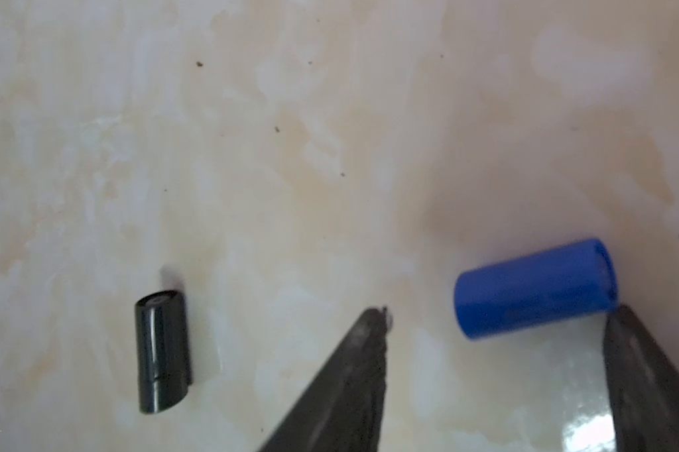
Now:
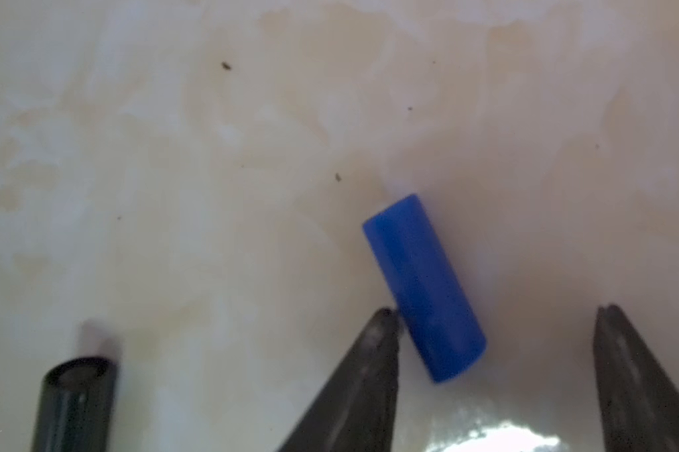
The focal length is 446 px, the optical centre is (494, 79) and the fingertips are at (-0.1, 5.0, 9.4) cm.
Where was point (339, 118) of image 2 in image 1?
[269, 83]
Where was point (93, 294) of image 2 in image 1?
[162, 247]
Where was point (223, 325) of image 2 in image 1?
[232, 256]
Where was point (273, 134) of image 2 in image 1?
[234, 106]
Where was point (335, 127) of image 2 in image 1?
[268, 91]
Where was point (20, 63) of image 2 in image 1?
[99, 96]
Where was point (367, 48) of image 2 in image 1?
[275, 23]
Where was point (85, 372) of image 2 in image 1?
[162, 298]
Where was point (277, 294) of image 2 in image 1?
[259, 227]
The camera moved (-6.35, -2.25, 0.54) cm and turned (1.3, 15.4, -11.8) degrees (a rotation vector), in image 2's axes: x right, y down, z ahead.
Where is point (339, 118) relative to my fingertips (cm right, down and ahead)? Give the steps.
Match in image 1: (269, 83)
Lens distortion: small
Without the rotation = (269, 83) rotated by (-1.3, -15.4, 11.8) degrees = (95, 25)
Parallax in x = 95 - 339 = -244 px
Pixels from centre = 95 - 494 = -399 px
Depth = (focal length * move right - pixels from centre * move ahead) / parallax = (446 * (-6.35) - (-399) * 0.54) / (-244) = (-2832.1 - (-215.46)) / (-244) = -2616.64 / (-244) = 10.7 cm
Right of the camera = (x - centre x) * depth / focal length = (339 - 494) * 10.7 / 446 = -3.7 cm
Down from the camera = (y - centre y) * depth / focal length = (118 - 79) * 10.7 / 446 = 0.9 cm
From the fingertips = (right, down, depth) - fingertips = (-3.7, 0.9, 10.7) - (-0.1, 5.0, 9.4) = (-3.6, -4.1, 1.3) cm
Between the fingers? no
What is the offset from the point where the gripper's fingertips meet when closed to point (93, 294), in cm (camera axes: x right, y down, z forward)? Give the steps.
Match in image 1: (162, 247)
Lens distortion: small
Without the rotation = (162, 247) rotated by (-1.3, -15.4, 11.8) degrees = (-126, 204)
Parallax in x = -126 - 93 = -219 px
Pixels from centre = -126 - 494 = -620 px
Depth = (focal length * move right - pixels from centre * move ahead) / parallax = (446 * (-6.35) - (-620) * 0.54) / (-219) = (-2832.1 - (-334.8)) / (-219) = -2497.3 / (-219) = 11.4 cm
Right of the camera ≈ -10.3 cm
Down from the camera ≈ 5.1 cm
From the fingertips = (right, down, depth) - fingertips = (-10.3, 5.1, 11.4) - (-0.1, 5.0, 9.4) = (-10.2, 0.1, 2.0) cm
Between the fingers? no
